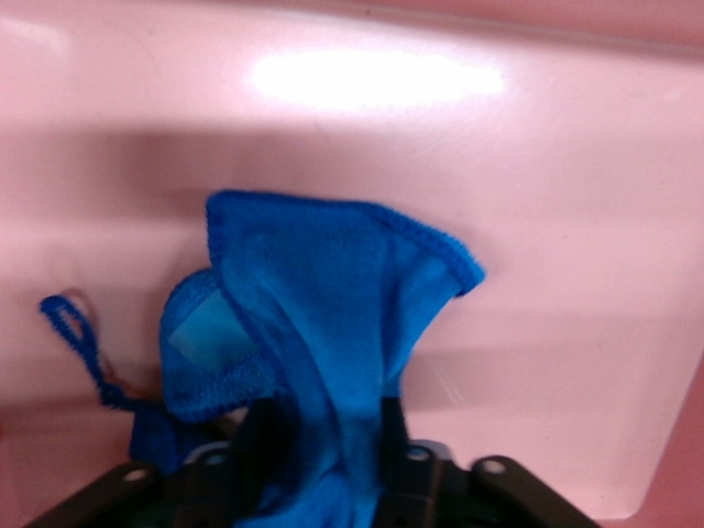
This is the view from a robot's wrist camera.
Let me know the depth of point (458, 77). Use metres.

0.140 metres

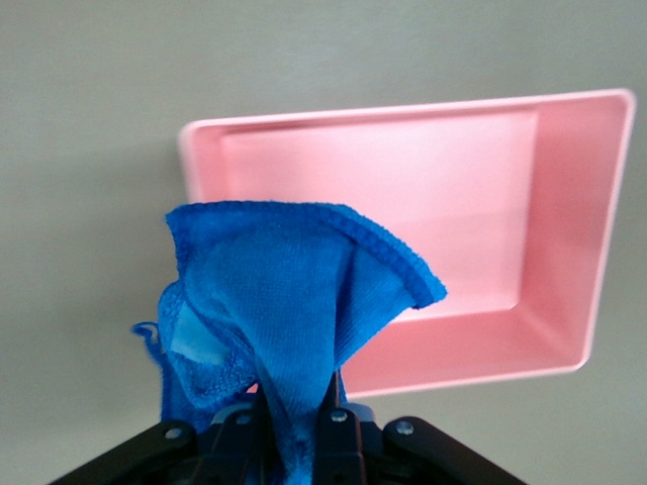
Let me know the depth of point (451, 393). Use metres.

0.478 metres

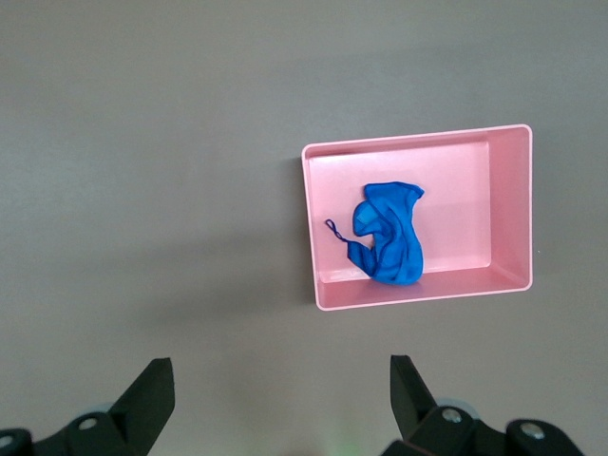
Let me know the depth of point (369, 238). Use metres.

0.630 metres

